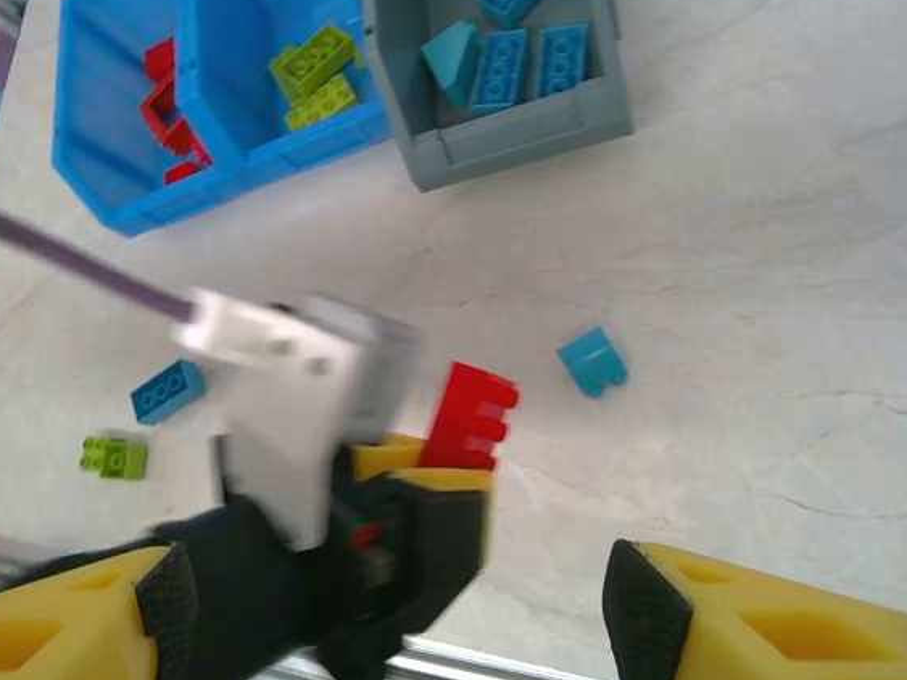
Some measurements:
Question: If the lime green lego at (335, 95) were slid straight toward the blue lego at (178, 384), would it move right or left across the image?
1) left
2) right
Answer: 1

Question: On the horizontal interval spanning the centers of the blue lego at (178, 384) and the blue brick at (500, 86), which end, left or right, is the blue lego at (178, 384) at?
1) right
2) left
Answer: 2

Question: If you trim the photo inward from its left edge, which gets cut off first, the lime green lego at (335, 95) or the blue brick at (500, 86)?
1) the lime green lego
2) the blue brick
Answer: 1

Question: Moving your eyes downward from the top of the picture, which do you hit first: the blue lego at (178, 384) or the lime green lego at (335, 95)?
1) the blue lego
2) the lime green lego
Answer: 2

